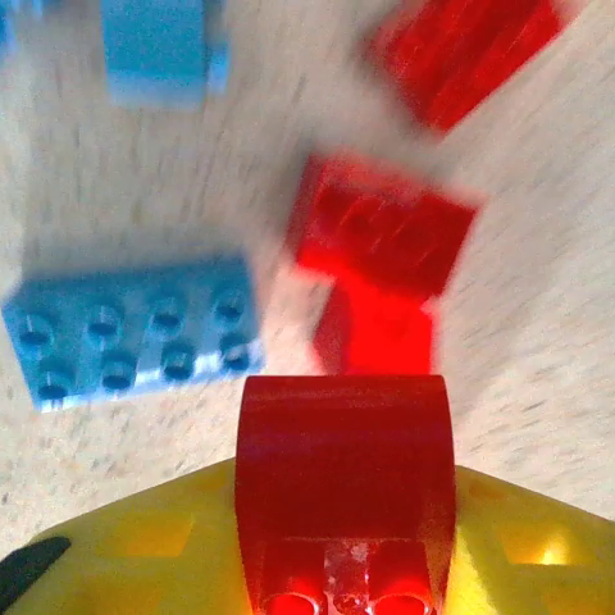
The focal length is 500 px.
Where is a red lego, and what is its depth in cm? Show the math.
Pixel: (346, 502)
Edges: (235, 495), (454, 495)
Apparent span = 454 - 235 = 219 px
Actual span ≈ 3.1 cm
Distance from the camera = focal length * actual span / apparent span = 500 * 3.1 / 219 = 7.1 cm
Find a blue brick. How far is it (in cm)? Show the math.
Pixel: (99, 336)
Edges: (16, 349), (254, 306)
Apparent span = sqrt((254 - 16)^2 + (349 - 306)^2) = 242 px
Actual span ≈ 6.0 cm
Distance from the camera = focal length * actual span / apparent span = 500 * 6.0 / 242 = 12.4 cm
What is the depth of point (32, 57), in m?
0.119
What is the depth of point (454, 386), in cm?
19.5
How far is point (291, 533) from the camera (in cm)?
6.9
